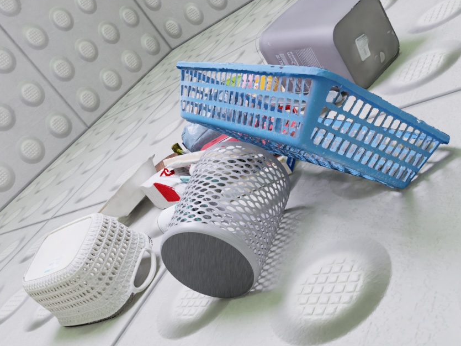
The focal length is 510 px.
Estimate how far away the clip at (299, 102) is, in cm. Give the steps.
Edge pixels: (264, 101), (346, 96)
True size across the view ~ 17.8 cm
Size in the image = sqrt((346 - 264)**2 + (101 - 96)**2) = 82 px
Distance = focal length * true size / size in the image = 510 * 17.8 / 82 = 110.7 cm
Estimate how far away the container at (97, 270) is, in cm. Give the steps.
Edge pixels: (144, 232), (60, 324)
True size across the view ~ 23.7 cm
Size in the image = sqrt((144 - 60)**2 + (324 - 232)**2) = 125 px
Distance = focal length * true size / size in the image = 510 * 23.7 / 125 = 96.7 cm
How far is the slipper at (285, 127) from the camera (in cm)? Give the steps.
Edge pixels: (254, 124), (298, 112)
True size across the view ~ 9.4 cm
Size in the image = sqrt((298 - 254)**2 + (124 - 112)**2) = 46 px
Distance = focal length * true size / size in the image = 510 * 9.4 / 46 = 104.2 cm
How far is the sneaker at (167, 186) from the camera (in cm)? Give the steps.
Edge pixels: (140, 186), (186, 186)
True size across the view ~ 10.2 cm
Size in the image = 186 - 140 = 46 px
Distance = focal length * true size / size in the image = 510 * 10.2 / 46 = 113.1 cm
